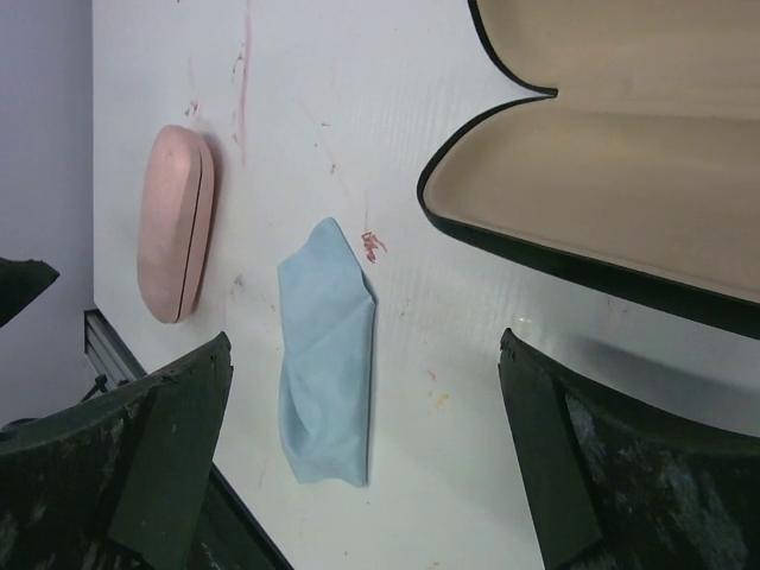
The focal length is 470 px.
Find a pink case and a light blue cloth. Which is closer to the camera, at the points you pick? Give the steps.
Pink case: at (178, 192), depth ≈ 32.4 cm
Light blue cloth: at (325, 299), depth ≈ 25.7 cm
Depths: 25.7 < 32.4
Closer to the camera: light blue cloth
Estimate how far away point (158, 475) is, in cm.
10.1
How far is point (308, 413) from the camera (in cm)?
27.6
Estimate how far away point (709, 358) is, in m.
0.132
